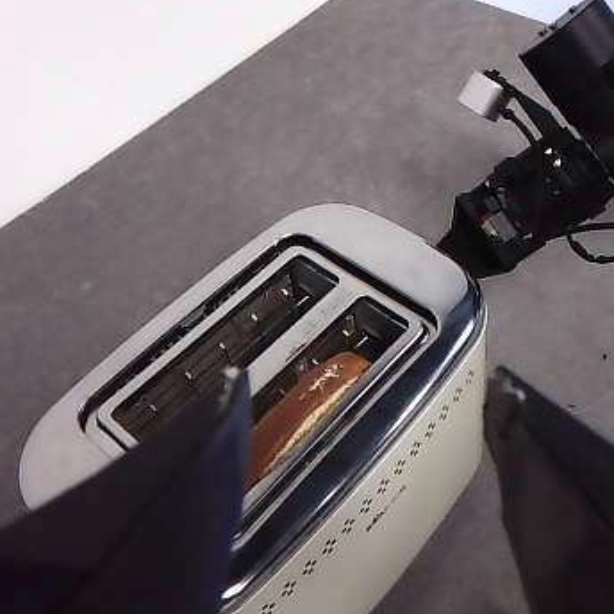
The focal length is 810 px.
Which of the bread located at column 318, row 391 or the toaster located at column 334, row 281 has the larger y coordinate if y increases downward in the image?
Answer: the bread
Which of the toaster located at column 334, row 281 or the bread located at column 318, row 391 leaves more empty space between itself and the bottom of the image?
Answer: the toaster
